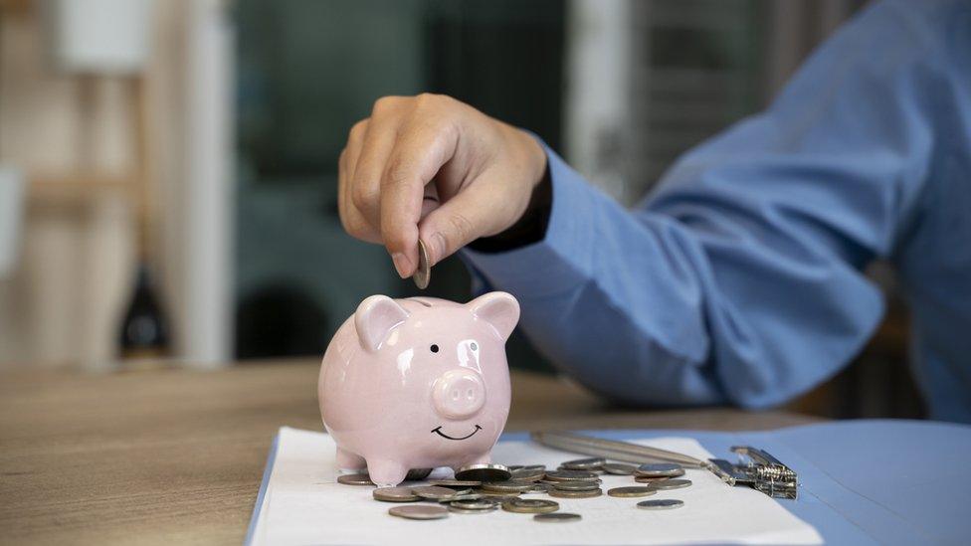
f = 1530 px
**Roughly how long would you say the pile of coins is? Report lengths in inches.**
It comes to about 6.6 inches.

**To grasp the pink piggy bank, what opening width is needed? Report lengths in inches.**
The pink piggy bank: about 3.9 inches.

